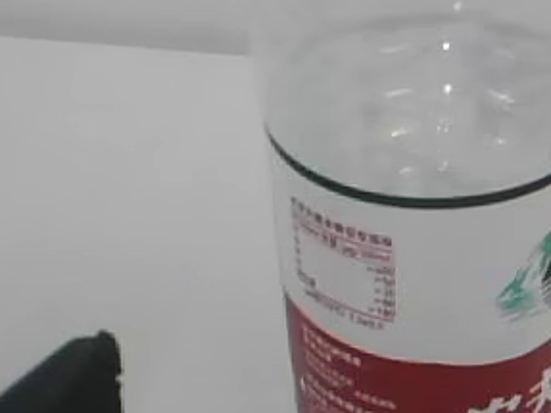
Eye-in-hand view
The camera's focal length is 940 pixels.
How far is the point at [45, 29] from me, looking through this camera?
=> 0.485 m
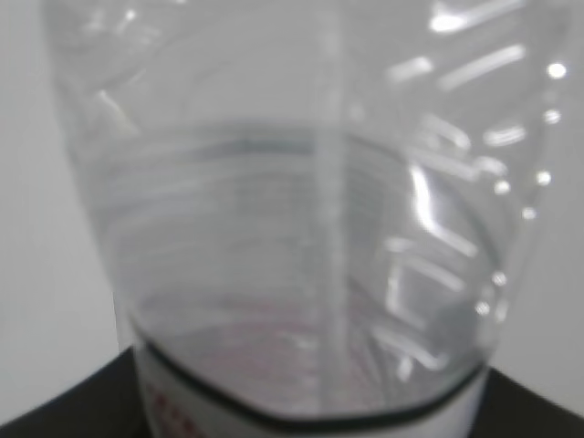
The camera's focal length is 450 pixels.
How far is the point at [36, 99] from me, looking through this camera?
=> 0.369 m
